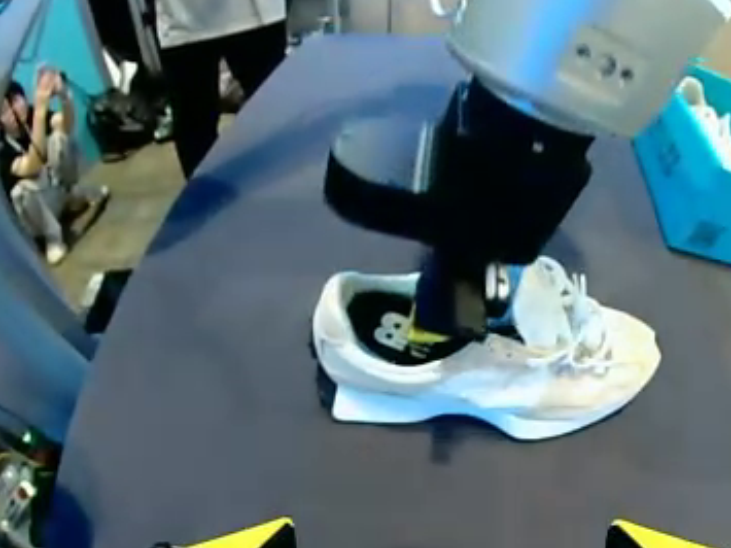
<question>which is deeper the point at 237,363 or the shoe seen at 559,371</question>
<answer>the point at 237,363</answer>
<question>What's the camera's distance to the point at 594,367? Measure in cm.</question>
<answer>28.1 cm</answer>
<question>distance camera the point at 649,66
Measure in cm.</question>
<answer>11.4 cm</answer>
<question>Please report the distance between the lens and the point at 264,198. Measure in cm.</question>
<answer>53.6 cm</answer>
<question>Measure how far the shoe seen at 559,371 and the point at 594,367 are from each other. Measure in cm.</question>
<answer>3.0 cm</answer>
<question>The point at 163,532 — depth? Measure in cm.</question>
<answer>29.6 cm</answer>
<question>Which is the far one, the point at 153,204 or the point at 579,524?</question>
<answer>the point at 153,204</answer>
